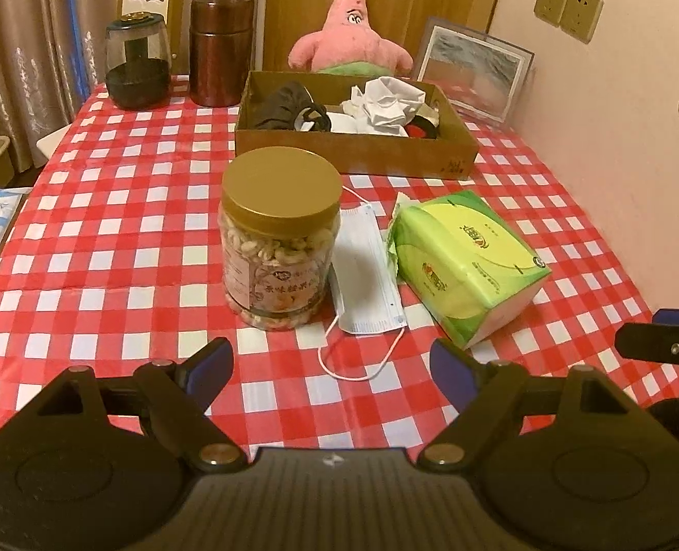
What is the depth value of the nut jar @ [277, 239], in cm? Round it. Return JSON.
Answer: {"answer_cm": 27}
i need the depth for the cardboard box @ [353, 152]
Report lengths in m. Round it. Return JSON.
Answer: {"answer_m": 0.48}
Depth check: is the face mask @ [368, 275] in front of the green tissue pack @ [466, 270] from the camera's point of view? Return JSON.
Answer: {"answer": false}
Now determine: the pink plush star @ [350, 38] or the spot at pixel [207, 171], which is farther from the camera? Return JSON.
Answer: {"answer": "pink plush star @ [350, 38]"}
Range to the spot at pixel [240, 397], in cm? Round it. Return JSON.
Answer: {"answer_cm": 30}
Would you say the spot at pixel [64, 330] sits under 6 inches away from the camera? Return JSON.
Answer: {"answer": false}
